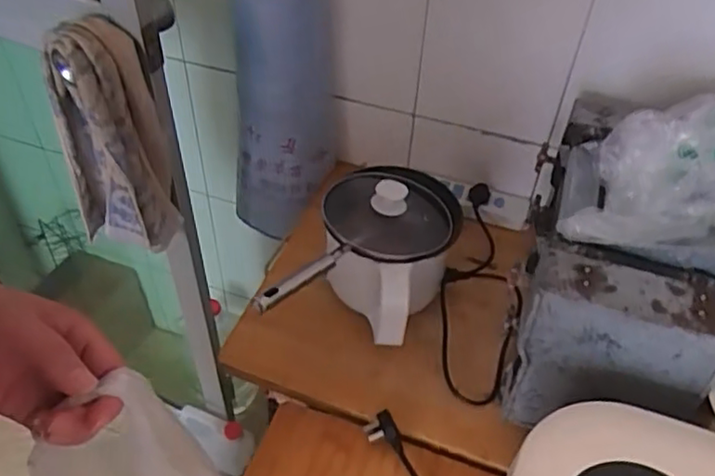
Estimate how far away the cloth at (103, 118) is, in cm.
77.9
